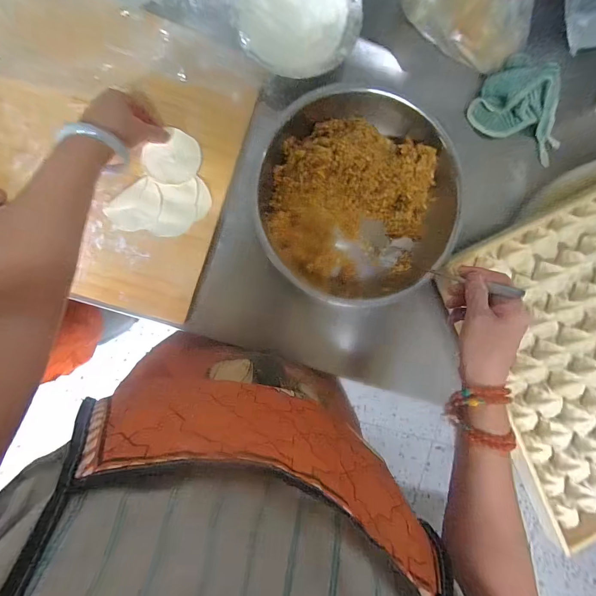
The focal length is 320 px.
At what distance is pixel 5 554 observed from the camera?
0.432ft

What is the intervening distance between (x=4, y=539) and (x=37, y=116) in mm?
524

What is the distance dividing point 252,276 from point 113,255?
0.267 meters

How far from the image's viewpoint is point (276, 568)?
16.6cm

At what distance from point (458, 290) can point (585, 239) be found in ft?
0.998

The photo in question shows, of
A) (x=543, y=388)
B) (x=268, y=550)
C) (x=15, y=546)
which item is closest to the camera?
(x=15, y=546)

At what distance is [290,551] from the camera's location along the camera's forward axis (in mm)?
173

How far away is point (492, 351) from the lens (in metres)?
0.317

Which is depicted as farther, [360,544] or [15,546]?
[360,544]

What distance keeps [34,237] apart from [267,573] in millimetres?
307

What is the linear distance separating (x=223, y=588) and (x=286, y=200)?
40.6 cm

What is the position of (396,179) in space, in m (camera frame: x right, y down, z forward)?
(0.142, -0.170, 0.463)

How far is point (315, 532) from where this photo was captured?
0.182m

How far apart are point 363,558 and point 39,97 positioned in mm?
629

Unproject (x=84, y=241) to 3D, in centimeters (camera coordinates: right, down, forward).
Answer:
(-29.8, -8.0, 45.0)

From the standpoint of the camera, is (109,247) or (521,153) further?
(521,153)

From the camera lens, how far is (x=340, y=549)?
179mm

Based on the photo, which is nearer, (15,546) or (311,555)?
(15,546)

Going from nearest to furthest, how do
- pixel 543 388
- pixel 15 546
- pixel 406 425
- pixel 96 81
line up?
pixel 15 546, pixel 96 81, pixel 543 388, pixel 406 425

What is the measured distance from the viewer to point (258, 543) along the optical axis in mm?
169

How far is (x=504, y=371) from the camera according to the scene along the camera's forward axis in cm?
31.9

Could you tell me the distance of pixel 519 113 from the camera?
500 mm

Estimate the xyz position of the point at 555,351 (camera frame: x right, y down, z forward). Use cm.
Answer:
(38.9, 8.1, 48.5)
